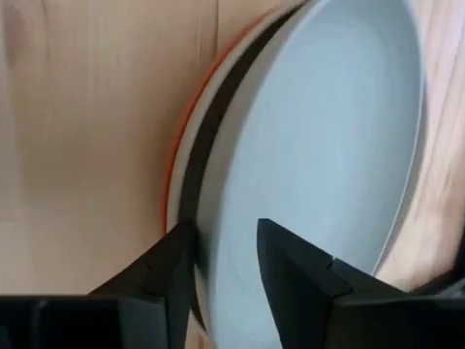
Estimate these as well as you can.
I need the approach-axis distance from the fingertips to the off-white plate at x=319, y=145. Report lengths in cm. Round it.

Approx. 9 cm.

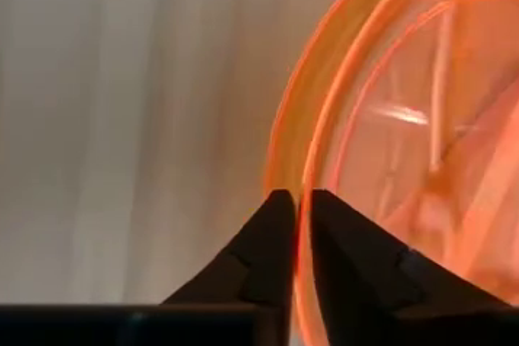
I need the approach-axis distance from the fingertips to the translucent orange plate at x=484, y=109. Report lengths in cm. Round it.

Approx. 5 cm.

